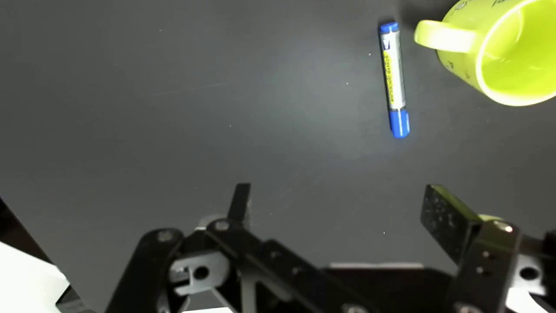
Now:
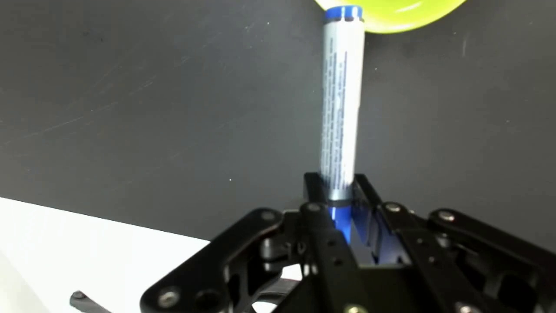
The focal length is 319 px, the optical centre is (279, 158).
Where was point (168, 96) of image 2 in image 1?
[334, 186]
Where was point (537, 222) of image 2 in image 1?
out of view
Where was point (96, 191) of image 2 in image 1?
hidden
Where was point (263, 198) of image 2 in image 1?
[415, 240]
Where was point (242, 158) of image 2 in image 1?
[395, 214]
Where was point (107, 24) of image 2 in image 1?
[291, 152]
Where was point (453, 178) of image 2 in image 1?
out of view
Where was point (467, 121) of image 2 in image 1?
out of view
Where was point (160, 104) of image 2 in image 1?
[327, 194]
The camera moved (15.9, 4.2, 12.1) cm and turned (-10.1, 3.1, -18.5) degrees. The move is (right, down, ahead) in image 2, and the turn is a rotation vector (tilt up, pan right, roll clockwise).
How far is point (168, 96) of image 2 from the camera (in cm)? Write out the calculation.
Same point in image 1: (334, 186)
Lens distortion: small
Without the rotation = (334, 186) rotated by (10.1, -3.1, 18.5) degrees = (314, 144)
Parallax in x = 314 − 168 = 146 px
Pixels from centre = 314 − 279 = 35 px
Depth = (focal length × move right − pixels from centre × move ahead) ÷ parallax = (319 × 15.9 − 35 × 12.1) ÷ 146 = (5072.1 − 423.5) ÷ 146 = 4648.6 ÷ 146 = 31.8 cm
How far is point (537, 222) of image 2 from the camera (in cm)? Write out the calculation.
Same point in image 1: out of view, so can't triangulate
Depth by eye ≈ 32.5 cm
